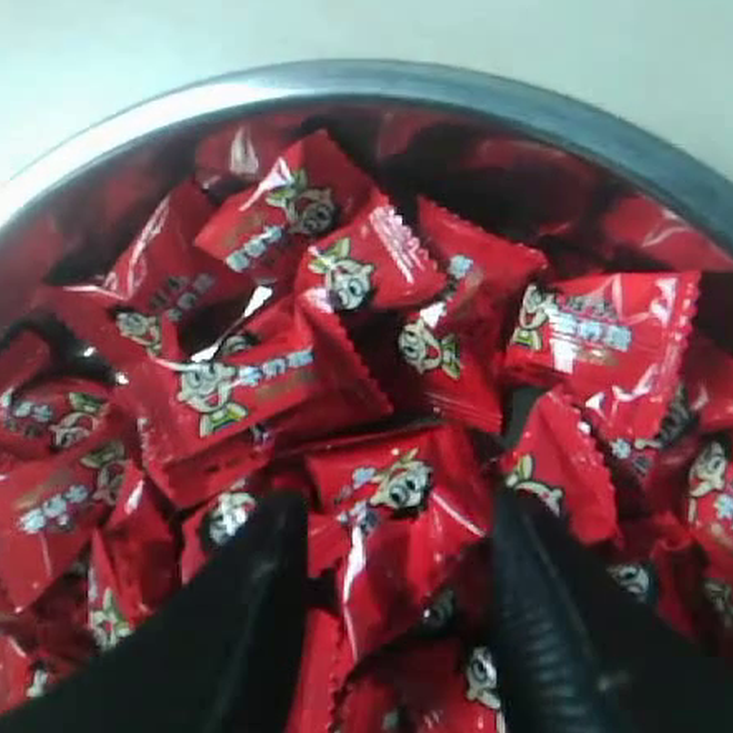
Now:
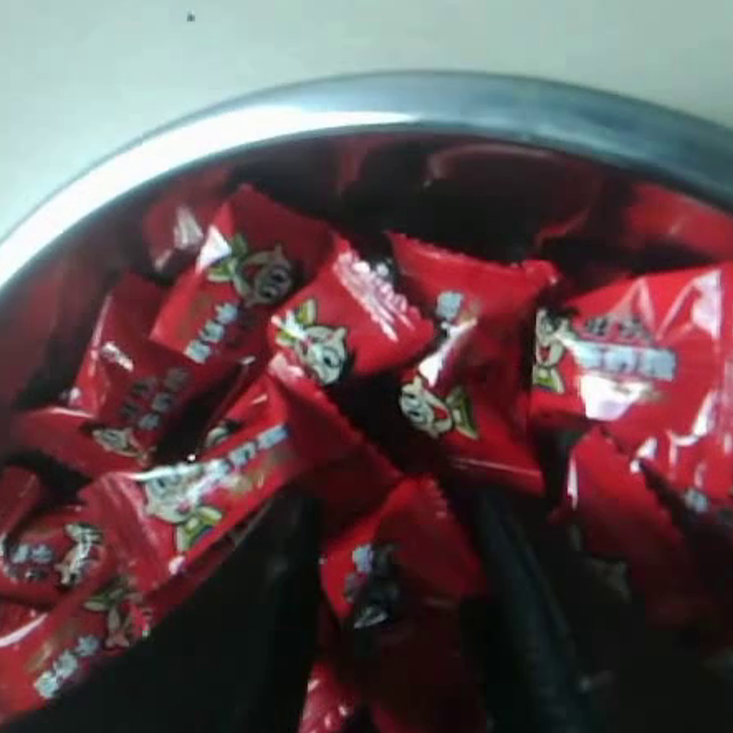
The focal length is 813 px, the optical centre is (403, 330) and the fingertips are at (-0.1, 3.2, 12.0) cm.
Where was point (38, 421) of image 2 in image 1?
[72, 295]
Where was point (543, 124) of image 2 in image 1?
[582, 137]
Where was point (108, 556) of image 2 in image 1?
[109, 427]
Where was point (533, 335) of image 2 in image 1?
[520, 305]
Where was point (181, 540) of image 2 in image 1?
[204, 426]
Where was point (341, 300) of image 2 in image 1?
[372, 243]
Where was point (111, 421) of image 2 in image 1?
[140, 307]
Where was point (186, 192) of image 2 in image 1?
[251, 128]
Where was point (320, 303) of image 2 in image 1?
[353, 242]
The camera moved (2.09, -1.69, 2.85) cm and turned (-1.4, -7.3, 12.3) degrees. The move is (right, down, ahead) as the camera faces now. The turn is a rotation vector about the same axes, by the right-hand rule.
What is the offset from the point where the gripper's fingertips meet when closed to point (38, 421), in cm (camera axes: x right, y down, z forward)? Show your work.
In image 1: (72, 295)
Lens distortion: small
With the camera's turn undone = (72, 295) rotated by (1.4, 7.3, -12.3) degrees = (185, 335)
Disparity in x = 185 − 38 = 147 px
Pixels from centre = 185 − 403 = -218 px
Depth = (focal length × move right − pixels from centre × move ahead) ÷ disparity = (813 × 2.09 − (-218) × 2.85) ÷ 147 = (1699.17 − (-621.3)) ÷ 147 = 2320.47 ÷ 147 = 15.8 cm
Right of the camera = (x − centre x) × depth ÷ focal length = (38 − 403) × 15.8 ÷ 813 = -7.1 cm
Down from the camera = (y − centre y) × depth ÷ focal length = (421 − 330) × 15.8 ÷ 813 = 1.8 cm
Offset = (right, down, depth) − fingertips = (-7.1, 1.8, 15.8) − (-0.1, 3.2, 12.0) = (-7.0, -1.4, 3.8) cm
Is that point where the fingertips would close? no
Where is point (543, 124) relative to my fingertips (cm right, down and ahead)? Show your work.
In image 1: (582, 137)
Lens distortion: small
With the camera's turn undone = (582, 137) rotated by (1.4, 7.3, -12.3) degrees = (645, 63)
Disparity in x = 645 − 543 = 102 px
Pixels from centre = 645 − 403 = 242 px
Depth = (focal length × move right − pixels from centre × move ahead) ÷ disparity = (813 × 2.09 − 242 × 2.85) ÷ 102 = (1699.17 − 689.7) ÷ 102 = 1009.47 ÷ 102 = 9.9 cm
Right of the camera = (x − centre x) × depth ÷ focal length = (543 − 403) × 9.9 ÷ 813 = 1.7 cm
Down from the camera = (y − centre y) × depth ÷ focal length = (124 − 330) × 9.9 ÷ 813 = -2.5 cm
Offset = (right, down, depth) − fingertips = (1.7, -2.5, 9.9) − (-0.1, 3.2, 12.0) = (1.8, -5.7, -2.1) cm
Is that point where the fingertips would close? no
